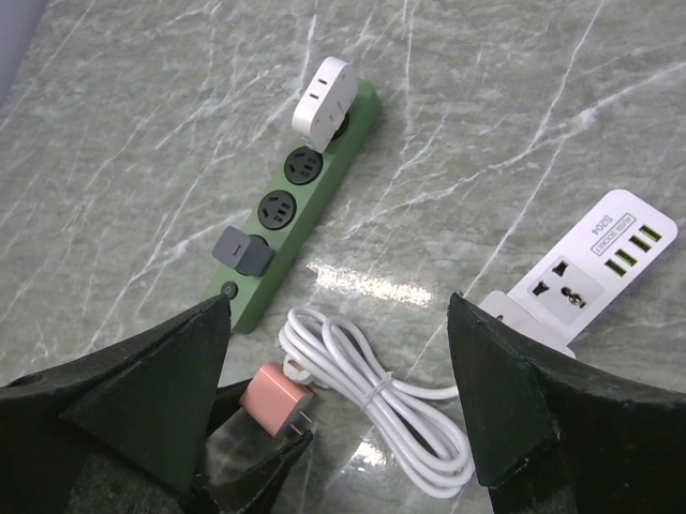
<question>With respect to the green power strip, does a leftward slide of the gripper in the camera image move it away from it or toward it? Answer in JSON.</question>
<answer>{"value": "toward it"}</answer>
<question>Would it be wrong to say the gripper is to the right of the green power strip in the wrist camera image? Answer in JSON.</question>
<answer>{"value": "no"}</answer>
